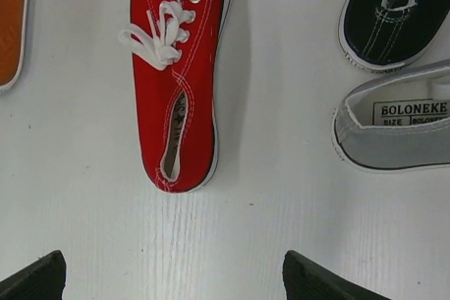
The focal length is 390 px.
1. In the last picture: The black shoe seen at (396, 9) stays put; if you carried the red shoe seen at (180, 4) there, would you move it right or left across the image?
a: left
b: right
b
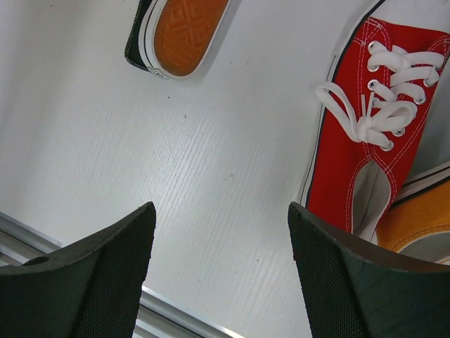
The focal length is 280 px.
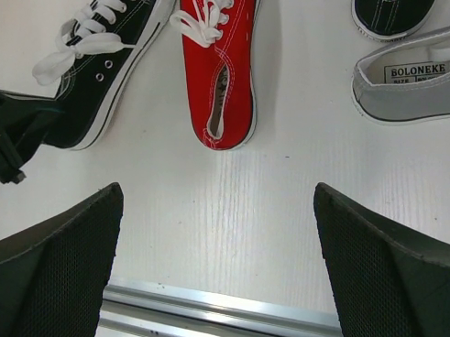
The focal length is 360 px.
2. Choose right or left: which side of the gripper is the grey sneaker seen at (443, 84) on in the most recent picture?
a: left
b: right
b
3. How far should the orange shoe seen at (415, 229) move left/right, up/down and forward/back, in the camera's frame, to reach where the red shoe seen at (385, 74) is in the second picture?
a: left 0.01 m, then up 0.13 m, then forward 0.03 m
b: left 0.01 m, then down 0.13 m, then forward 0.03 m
a
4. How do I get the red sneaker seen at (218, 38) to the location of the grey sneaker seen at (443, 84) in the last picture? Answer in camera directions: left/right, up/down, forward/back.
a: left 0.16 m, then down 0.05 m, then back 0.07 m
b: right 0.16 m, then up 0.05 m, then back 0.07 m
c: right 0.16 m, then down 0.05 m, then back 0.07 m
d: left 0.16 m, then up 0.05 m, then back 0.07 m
c
